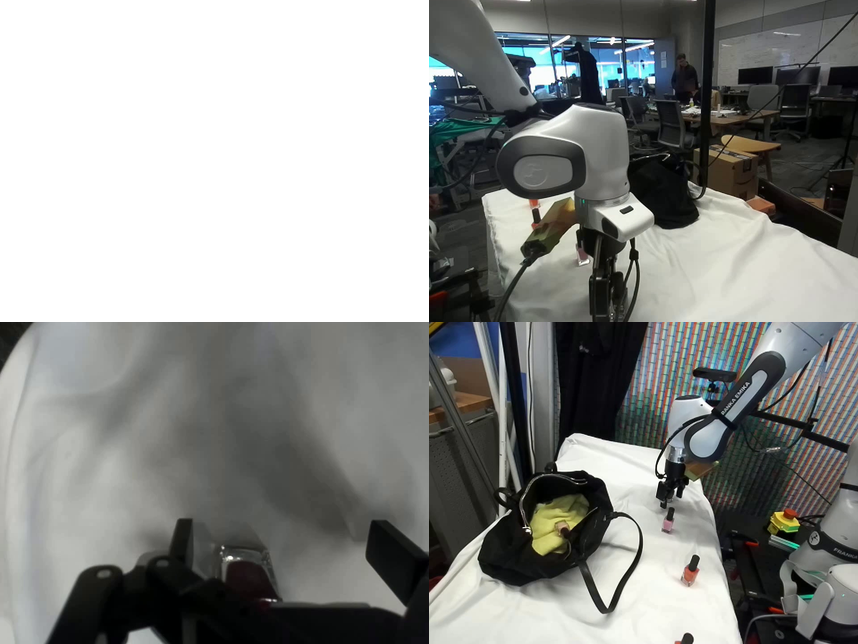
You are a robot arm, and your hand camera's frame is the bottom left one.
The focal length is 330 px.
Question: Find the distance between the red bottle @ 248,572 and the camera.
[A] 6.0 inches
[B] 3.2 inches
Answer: [A] 6.0 inches

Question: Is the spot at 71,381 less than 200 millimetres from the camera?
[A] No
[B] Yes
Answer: [B] Yes

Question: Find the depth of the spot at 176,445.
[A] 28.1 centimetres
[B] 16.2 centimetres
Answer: [B] 16.2 centimetres

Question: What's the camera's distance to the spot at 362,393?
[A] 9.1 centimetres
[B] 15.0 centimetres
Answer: [B] 15.0 centimetres

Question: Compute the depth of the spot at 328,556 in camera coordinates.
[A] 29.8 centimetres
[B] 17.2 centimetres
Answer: [B] 17.2 centimetres

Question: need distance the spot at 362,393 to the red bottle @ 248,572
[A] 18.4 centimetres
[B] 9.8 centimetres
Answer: [B] 9.8 centimetres

